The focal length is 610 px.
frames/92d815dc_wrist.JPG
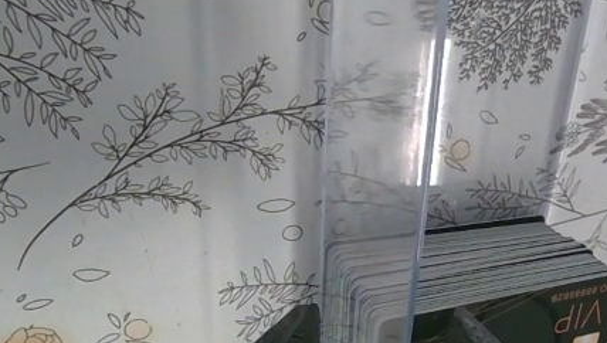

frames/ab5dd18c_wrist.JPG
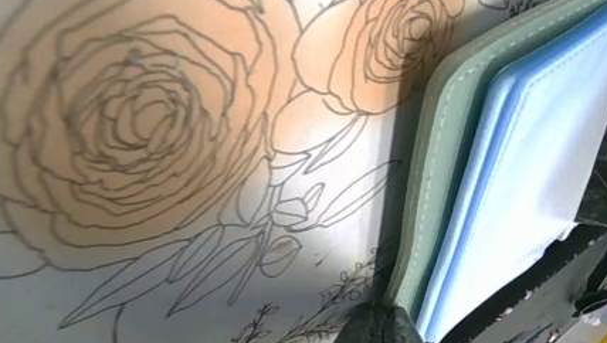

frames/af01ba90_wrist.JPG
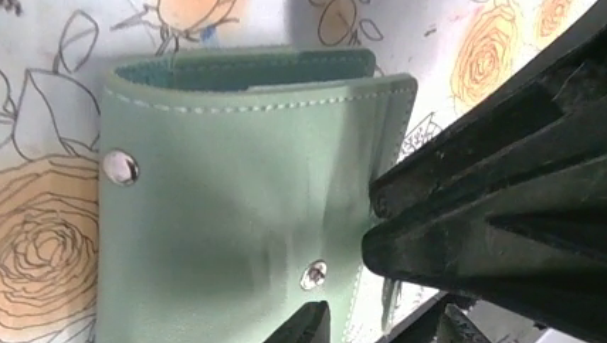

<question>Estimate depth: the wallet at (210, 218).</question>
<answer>127 mm</answer>
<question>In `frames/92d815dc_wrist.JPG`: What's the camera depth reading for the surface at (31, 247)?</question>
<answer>173 mm</answer>
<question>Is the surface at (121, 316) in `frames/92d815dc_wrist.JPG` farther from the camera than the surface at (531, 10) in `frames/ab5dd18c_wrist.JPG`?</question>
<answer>yes</answer>
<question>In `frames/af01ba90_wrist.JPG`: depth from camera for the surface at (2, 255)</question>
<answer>117 mm</answer>
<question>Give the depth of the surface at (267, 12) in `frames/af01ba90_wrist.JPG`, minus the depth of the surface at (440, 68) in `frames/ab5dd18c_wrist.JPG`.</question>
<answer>31 mm</answer>
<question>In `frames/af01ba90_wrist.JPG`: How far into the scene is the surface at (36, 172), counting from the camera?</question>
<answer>115 mm</answer>
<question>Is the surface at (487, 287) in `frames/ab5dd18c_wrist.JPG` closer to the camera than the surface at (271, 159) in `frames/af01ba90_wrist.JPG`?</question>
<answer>no</answer>
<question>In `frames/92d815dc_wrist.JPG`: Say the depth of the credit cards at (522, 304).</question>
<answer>169 mm</answer>
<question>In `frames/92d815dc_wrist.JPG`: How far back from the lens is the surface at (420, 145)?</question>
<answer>197 mm</answer>
